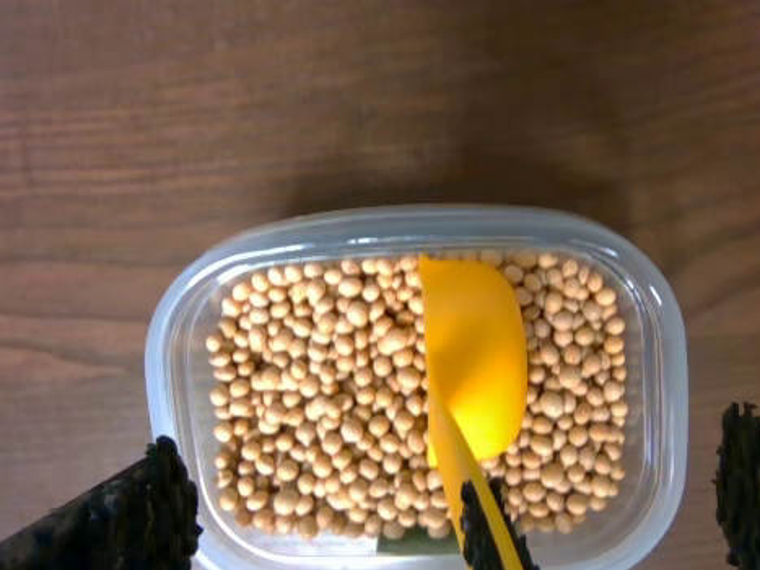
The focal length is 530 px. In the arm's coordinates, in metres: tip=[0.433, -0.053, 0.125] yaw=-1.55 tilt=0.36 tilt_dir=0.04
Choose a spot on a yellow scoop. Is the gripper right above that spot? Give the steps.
Yellow scoop: pixel (472, 316)
Spot straight below the gripper: (439, 409)
Gap right in the image ≈ 0.009 m
Gap up in the image ≈ 0.023 m
Image right, in the arm's axes = (cos(yaw), sin(yaw)) = (cos(-1.55), sin(-1.55)) = (0.021, -1.000)
Image up, in the arm's axes = (-sin(yaw), cos(yaw)) = (1.000, 0.021)
Move = gap right × image right + gap up × image up = 0.009 × (0.021, -1.000) + 0.023 × (1.000, 0.021) = (0.023, -0.009) m
Target = tip + move = (0.433, -0.053) + (0.023, -0.009) = (0.456, -0.062) m
Distance to move = √(0.023² + (-0.009)²) = 0.025 m
Lined up (within 0.02 m)? 0.025 ≥ 0.02, so no
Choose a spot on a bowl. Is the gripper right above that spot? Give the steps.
Bowl: pixel (249, 556)
Spot straight below the gripper: (439, 409)
Gap right in the image ≈ -0.062 m
Gap up in the image ≈ -0.057 m
Image right, in the arm's axes = (cos(yaw), sin(yaw)) = (cos(-1.55), sin(-1.55)) = (0.021, -1.000)
Image up, in the arm's axes = (-sin(yaw), cos(yaw)) = (1.000, 0.021)
Move = gap right × image right + gap up × image up = -0.062 × (0.021, -1.000) + (-0.057) × (1.000, 0.021) = (-0.058, 0.061) m
Target = tip + move = (0.433, -0.053) + (-0.058, 0.061) = (0.375, 0.008) m
Distance to move = √((-0.058)² + 0.061²) = 0.084 m
Lined up (within 0.02 m)? 0.084 ≥ 0.02, so no
